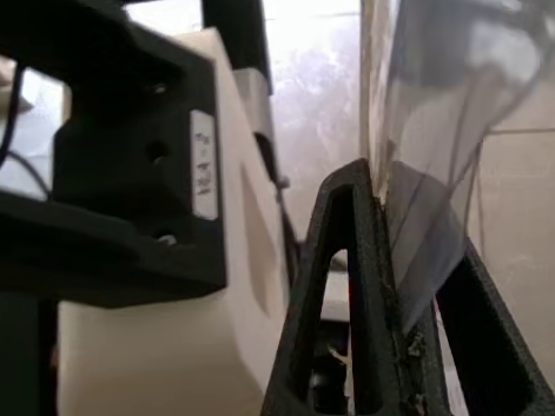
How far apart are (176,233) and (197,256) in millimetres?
12

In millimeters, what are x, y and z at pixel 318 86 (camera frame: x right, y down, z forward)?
(84, -245, 1546)

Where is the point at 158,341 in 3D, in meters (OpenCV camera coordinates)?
(-0.042, 0.047, 0.270)

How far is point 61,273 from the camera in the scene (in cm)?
23.0

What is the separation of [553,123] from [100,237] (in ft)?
4.381

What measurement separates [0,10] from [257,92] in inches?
12.50

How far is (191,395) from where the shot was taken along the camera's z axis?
30.4 cm

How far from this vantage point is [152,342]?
0.271 metres

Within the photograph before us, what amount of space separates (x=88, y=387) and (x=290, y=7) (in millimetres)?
1436

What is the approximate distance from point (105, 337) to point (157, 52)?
0.104 meters

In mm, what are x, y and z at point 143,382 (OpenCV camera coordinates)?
(-49, 63, 281)

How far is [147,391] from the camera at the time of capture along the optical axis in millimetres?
294

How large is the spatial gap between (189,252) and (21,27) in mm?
92

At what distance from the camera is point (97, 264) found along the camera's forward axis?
0.771 ft

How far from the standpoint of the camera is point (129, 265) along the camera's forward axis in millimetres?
241

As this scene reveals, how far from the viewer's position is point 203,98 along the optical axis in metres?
0.292

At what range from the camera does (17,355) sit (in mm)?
486

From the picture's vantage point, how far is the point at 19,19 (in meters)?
0.254
